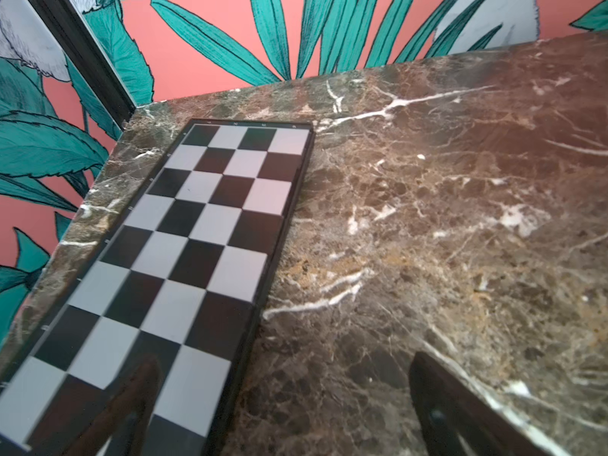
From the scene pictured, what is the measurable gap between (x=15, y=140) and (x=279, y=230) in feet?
1.046

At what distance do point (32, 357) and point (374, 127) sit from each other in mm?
330

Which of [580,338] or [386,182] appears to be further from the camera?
[386,182]

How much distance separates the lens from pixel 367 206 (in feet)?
0.729

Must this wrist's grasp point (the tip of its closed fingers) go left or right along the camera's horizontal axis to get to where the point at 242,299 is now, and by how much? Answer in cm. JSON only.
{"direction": "left", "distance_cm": 3.1}

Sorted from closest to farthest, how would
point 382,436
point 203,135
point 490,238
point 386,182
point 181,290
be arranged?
point 382,436 < point 181,290 < point 490,238 < point 386,182 < point 203,135

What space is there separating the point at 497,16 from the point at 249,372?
47.2cm

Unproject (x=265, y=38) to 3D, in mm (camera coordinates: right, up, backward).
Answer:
(-54, 242, -339)

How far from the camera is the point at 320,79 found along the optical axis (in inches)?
13.47

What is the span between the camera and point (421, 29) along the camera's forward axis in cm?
34.3

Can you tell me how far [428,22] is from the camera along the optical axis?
0.337m

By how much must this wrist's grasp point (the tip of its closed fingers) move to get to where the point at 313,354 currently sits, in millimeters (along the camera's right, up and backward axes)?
(13, -26, -67)

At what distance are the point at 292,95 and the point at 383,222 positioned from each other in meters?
0.212

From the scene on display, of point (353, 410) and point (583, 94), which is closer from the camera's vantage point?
point (353, 410)

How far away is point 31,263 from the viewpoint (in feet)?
0.843

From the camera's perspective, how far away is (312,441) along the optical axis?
141 millimetres

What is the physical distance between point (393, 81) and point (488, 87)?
0.099 m

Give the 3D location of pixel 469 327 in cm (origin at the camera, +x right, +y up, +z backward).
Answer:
(9.9, -5.6, -16.6)

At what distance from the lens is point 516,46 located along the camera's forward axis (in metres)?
0.327

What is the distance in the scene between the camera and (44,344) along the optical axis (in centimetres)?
15.5

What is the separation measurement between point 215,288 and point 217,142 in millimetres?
145

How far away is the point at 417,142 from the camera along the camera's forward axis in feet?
0.843

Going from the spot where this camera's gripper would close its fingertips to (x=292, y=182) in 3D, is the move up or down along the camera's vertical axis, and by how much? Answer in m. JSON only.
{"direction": "up", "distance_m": 0.084}

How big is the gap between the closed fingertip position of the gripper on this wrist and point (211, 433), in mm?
69

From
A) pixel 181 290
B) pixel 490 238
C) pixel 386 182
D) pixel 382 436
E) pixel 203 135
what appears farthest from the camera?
pixel 203 135

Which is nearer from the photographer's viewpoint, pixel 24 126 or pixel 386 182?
pixel 386 182

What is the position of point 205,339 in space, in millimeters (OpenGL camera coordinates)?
(-58, -61, -148)
